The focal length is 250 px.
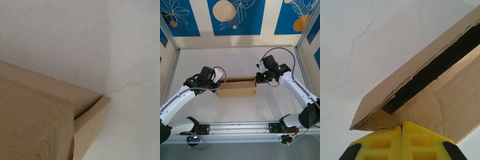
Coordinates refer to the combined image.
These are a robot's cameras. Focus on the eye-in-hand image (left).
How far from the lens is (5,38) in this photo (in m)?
0.289

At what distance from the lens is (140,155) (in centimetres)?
26.0

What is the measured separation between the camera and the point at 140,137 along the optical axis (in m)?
0.259

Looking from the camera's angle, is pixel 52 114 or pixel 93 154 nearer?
pixel 52 114

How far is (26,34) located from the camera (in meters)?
0.283

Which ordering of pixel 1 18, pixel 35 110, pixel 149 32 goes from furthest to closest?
pixel 1 18, pixel 149 32, pixel 35 110

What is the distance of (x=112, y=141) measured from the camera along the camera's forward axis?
10.45 inches

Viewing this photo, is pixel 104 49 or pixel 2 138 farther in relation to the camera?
pixel 104 49

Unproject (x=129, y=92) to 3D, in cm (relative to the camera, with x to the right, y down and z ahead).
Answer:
(5.0, 1.3, 26.0)

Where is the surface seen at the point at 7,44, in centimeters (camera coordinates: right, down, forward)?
(-8.6, -4.2, 28.9)

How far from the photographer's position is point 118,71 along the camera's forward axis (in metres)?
0.262

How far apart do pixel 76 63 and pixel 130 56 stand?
5.7cm

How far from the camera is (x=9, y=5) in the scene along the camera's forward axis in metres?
0.287

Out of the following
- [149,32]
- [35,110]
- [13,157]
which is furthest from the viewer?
[149,32]

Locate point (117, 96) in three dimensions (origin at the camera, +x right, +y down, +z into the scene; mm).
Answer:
(38, 18, 263)

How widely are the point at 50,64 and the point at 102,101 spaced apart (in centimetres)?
7.2

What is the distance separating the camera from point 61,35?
0.274 meters

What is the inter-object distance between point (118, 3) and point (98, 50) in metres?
0.050

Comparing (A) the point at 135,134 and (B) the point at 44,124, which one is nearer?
(B) the point at 44,124

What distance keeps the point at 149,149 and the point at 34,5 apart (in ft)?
0.651

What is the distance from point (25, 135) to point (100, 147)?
19.8cm

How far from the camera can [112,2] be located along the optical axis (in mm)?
262
